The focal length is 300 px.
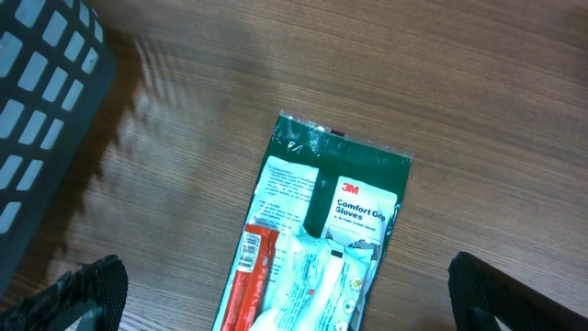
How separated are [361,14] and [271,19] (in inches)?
4.00

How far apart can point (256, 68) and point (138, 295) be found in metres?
0.25

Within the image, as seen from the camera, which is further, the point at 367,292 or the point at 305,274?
the point at 367,292

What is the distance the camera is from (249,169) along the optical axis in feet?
0.98

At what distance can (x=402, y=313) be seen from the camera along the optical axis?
11.00 inches

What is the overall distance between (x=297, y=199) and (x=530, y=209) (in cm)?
23.9

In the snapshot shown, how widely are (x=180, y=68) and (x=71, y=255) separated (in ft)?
0.69

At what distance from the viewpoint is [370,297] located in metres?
0.28

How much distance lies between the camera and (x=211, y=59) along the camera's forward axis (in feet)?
1.05

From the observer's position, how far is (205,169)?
11.70 inches

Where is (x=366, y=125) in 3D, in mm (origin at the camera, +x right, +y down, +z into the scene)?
(74, -42, 312)

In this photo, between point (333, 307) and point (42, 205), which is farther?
point (42, 205)

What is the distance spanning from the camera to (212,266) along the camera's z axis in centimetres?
28.1

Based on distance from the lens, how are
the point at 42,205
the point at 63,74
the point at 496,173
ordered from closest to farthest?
the point at 63,74 → the point at 42,205 → the point at 496,173

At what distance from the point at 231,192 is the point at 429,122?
0.716 ft

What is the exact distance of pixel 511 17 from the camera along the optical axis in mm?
339

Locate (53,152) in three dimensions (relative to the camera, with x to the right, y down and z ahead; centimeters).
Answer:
(-20.9, -1.2, 25.6)

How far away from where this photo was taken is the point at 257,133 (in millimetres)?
306

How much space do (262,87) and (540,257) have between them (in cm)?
32.9

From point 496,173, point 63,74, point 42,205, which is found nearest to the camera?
point 63,74

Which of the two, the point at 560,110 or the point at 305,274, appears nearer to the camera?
the point at 305,274

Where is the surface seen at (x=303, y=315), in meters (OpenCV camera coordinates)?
(0.007, 0.125, 0.248)

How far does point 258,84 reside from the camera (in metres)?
0.32
